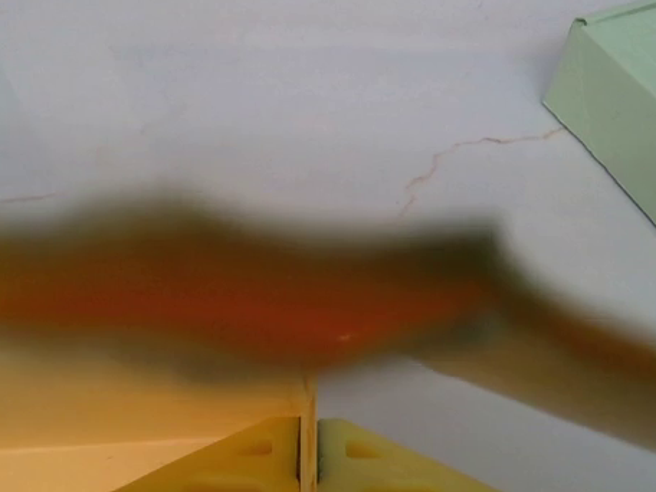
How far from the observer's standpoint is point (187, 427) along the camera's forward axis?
17.4cm

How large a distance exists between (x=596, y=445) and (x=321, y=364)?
87 millimetres

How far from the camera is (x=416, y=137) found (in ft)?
0.824

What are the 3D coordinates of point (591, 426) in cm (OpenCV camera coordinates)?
(8.1, 5.5, 17.5)

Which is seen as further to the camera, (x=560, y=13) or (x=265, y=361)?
(x=560, y=13)

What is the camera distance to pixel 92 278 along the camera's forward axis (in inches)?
8.32

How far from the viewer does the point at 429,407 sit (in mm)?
180

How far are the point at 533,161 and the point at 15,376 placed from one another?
21.5cm

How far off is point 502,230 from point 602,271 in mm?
37

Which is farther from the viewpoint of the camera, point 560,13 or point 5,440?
point 560,13

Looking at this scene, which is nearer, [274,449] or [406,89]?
[274,449]

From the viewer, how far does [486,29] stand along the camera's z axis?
297 mm

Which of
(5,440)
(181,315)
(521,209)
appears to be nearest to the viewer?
(5,440)

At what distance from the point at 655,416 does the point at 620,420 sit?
0.011 meters

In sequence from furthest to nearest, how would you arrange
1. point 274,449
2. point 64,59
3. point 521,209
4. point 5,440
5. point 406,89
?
point 64,59
point 406,89
point 521,209
point 5,440
point 274,449

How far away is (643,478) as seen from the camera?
16.6 centimetres

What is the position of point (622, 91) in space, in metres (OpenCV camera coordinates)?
(0.110, -0.058, 0.216)

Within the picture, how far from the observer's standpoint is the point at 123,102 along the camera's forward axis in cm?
27.0

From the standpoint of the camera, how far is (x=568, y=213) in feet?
0.737

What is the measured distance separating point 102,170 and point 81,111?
0.044 m

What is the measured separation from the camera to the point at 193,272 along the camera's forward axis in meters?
0.212

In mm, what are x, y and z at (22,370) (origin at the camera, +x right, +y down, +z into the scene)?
(-104, 42, 187)

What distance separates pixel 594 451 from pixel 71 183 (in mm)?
222
